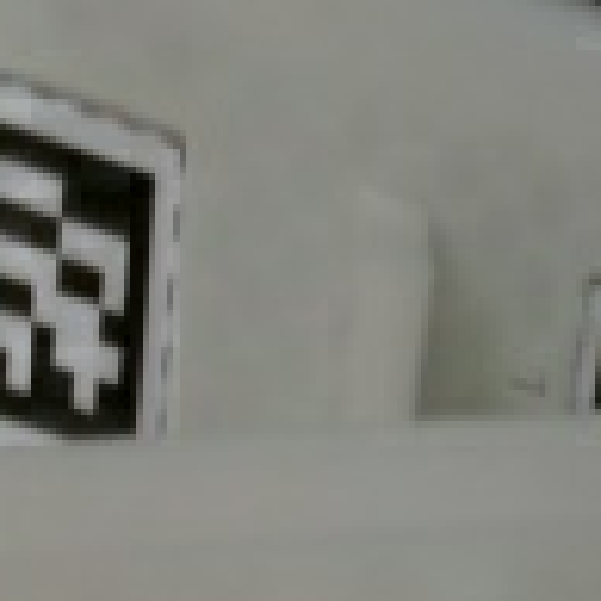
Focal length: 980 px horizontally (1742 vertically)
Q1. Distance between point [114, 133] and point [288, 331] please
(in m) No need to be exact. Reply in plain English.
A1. Point [114, 133] and point [288, 331] sit about 0.02 meters from each other.

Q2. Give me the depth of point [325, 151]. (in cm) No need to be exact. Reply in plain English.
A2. In camera coordinates, point [325, 151] has a depth of 12 centimeters.

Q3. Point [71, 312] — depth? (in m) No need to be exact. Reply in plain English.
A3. Seen from the camera, point [71, 312] lies at a depth of 0.12 meters.

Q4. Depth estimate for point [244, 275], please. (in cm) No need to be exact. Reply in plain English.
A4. From the lens, point [244, 275] is about 12 centimeters away.

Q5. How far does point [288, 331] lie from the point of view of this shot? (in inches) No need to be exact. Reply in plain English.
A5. Point [288, 331] is at a depth of 5 inches.

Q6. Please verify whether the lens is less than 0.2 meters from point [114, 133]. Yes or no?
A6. Yes.

